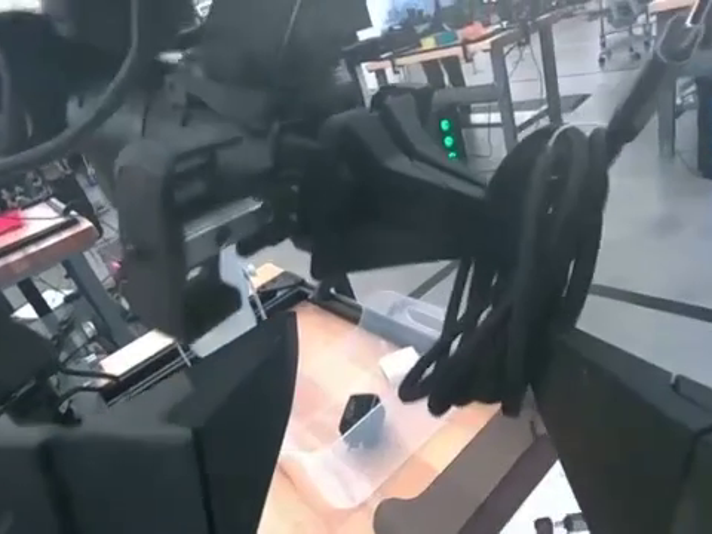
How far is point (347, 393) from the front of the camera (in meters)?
0.55

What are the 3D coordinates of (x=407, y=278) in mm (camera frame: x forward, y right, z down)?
(2393, 254, 55)

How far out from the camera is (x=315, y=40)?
7.21 inches

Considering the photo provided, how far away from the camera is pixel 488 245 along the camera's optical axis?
172mm

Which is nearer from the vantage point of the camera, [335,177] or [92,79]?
[335,177]

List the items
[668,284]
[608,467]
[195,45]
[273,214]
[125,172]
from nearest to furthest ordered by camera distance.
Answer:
[608,467] → [125,172] → [273,214] → [195,45] → [668,284]

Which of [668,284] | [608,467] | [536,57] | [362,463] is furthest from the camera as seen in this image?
[536,57]

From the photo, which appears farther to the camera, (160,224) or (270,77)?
(270,77)

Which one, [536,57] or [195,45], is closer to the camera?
[195,45]

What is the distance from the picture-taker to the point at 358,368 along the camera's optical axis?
58.0 cm

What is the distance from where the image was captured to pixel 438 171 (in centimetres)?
18.0

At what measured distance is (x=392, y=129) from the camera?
19.3 centimetres

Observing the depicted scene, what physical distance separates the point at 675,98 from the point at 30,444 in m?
3.34

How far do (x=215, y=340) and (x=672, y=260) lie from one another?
6.526 feet

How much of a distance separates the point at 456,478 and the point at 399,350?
0.18 m

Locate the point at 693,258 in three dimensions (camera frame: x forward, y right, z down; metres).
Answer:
(1.899, 1.358, -0.033)

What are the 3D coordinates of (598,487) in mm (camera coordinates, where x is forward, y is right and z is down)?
(79, 40, 37)

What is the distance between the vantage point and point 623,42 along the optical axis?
14.239 feet

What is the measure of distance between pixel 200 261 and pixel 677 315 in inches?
75.91

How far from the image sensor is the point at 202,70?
189mm

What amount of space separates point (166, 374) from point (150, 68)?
54.5cm

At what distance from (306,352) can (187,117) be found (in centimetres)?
48.3

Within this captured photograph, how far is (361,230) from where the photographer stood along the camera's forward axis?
18.1 centimetres
